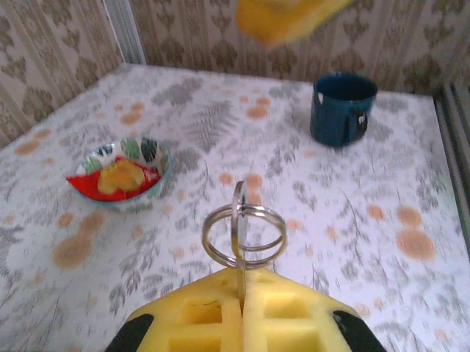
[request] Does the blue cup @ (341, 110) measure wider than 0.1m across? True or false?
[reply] False.
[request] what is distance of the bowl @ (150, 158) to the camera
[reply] Approx. 0.41m.
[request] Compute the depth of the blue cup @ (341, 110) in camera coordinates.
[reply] Approx. 0.39m.
